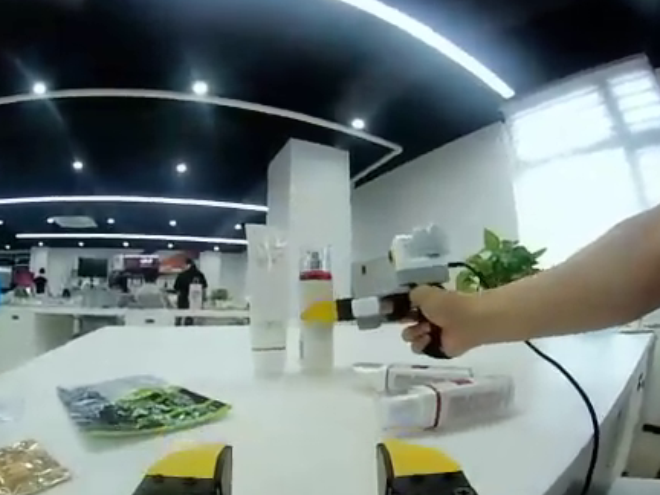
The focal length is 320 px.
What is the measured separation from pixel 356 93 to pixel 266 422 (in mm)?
2926

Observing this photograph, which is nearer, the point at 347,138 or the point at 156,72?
the point at 156,72

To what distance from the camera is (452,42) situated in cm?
178.1

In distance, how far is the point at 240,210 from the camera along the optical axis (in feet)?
16.06

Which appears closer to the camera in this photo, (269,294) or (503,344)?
(269,294)

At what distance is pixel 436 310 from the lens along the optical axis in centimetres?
34.4

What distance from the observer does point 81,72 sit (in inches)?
72.15

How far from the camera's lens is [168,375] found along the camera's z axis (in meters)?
0.31

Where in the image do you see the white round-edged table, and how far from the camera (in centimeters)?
[301, 445], 16.8 centimeters

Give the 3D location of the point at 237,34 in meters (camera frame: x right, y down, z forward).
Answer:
(-0.618, -1.605, 1.939)

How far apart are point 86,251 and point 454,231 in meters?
5.57

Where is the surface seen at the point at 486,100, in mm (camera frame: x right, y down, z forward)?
(1483, -1429, 2571)

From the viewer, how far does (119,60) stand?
1.88 m

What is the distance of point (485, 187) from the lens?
272.3 cm

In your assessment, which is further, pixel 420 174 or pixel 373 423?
pixel 420 174

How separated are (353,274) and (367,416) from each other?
3371mm

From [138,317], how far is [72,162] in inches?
105.53

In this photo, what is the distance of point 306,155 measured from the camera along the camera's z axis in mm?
3193
